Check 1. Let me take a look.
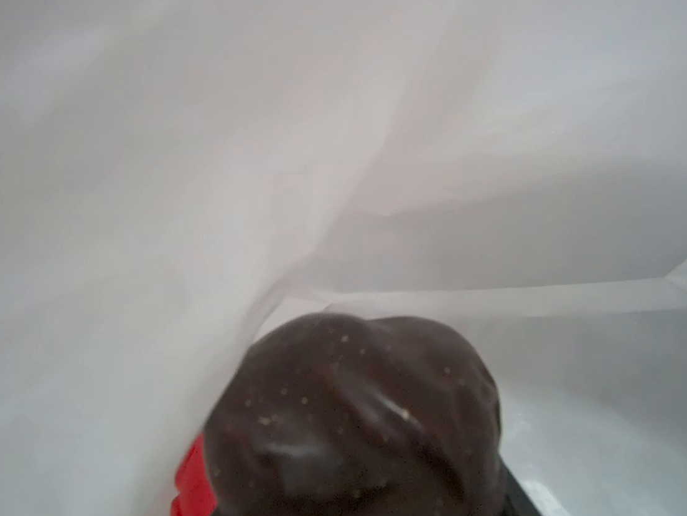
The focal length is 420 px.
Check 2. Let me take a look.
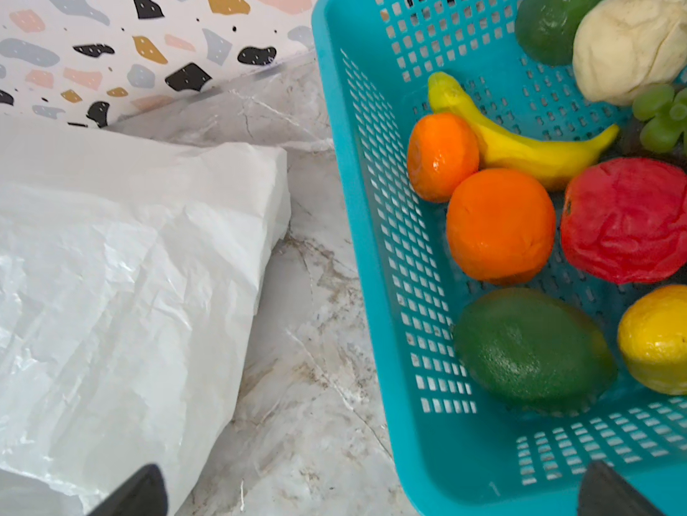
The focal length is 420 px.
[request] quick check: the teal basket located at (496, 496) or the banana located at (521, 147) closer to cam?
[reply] teal basket
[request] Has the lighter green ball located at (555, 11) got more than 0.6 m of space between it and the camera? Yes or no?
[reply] No
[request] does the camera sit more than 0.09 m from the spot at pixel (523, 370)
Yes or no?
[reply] Yes
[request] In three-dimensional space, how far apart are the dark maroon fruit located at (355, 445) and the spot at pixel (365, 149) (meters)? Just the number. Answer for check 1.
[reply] 0.225
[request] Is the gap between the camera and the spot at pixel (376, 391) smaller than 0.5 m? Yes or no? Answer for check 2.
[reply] Yes
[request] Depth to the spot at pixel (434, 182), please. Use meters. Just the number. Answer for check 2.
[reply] 0.292
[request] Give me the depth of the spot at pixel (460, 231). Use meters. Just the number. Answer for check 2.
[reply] 0.263
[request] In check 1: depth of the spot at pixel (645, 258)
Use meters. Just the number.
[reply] 0.176
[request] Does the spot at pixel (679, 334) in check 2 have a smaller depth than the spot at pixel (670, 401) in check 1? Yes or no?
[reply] No
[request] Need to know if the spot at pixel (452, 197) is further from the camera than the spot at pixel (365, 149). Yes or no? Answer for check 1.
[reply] No
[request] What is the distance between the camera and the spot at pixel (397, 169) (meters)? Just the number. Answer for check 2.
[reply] 0.314
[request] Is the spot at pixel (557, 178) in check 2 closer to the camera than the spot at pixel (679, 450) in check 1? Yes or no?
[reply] No
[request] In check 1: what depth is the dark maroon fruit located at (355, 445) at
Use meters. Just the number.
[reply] 0.063
